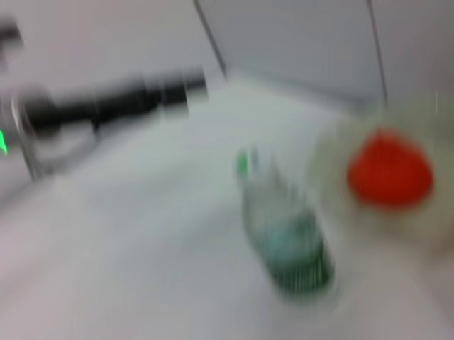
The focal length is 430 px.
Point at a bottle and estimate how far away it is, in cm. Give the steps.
Pixel: (282, 230)
Opposite edges: (247, 236), (310, 209)
Size in the image = √((310 - 247)² + (236 - 209)²) = 69 px
Actual size ≈ 5.4 cm
Depth = focal length × actual size / size in the image = 430 × 5.4 / 69 = 33.7 cm
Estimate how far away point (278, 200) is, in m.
0.324
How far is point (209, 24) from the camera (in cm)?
83.5
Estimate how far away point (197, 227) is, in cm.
54.4
